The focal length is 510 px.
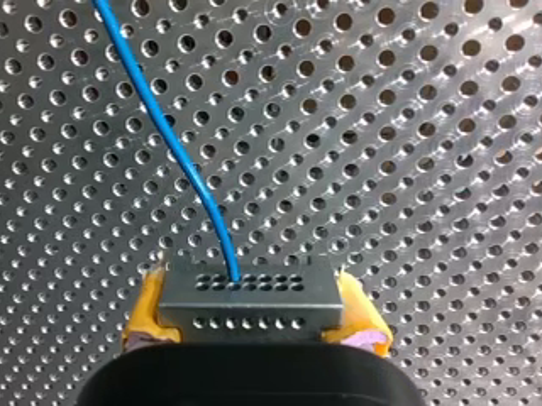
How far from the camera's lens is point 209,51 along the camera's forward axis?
26.8 cm

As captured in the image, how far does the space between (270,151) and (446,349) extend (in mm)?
185

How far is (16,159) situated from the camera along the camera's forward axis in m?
0.306

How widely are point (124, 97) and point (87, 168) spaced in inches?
2.09

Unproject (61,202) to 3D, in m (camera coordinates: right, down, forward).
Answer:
(-0.133, -0.001, 0.318)

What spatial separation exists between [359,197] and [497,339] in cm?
14.3

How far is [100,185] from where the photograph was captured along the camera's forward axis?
1.018ft

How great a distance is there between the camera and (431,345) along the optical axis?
350 mm

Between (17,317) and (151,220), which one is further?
(17,317)

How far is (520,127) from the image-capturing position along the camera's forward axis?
27.6 cm

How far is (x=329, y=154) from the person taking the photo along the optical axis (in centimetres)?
29.3

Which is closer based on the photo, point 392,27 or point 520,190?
point 392,27

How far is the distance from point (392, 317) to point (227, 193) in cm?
13.9

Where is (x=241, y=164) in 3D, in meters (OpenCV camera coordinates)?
(-0.017, -0.022, 0.297)

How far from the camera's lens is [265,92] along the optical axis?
27.6cm

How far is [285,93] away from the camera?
0.908ft

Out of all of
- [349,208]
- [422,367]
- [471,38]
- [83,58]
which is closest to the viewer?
[471,38]
